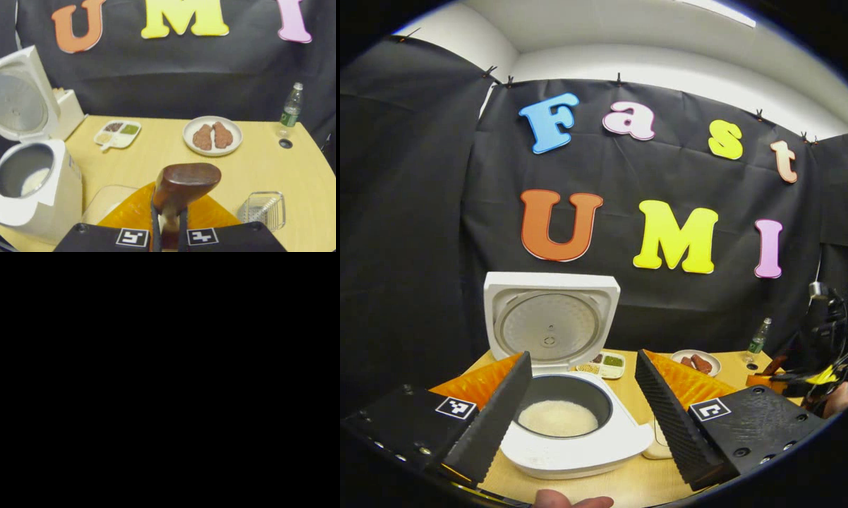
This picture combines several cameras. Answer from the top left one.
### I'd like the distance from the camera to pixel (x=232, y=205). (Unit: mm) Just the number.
336

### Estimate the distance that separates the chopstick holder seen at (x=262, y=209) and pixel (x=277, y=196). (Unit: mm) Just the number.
69

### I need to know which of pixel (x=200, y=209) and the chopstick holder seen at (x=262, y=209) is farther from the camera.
chopstick holder seen at (x=262, y=209)

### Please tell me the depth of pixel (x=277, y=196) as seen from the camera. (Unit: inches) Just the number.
12.8

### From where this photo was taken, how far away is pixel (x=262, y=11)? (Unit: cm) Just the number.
46.8

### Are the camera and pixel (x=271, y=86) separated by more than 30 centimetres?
yes

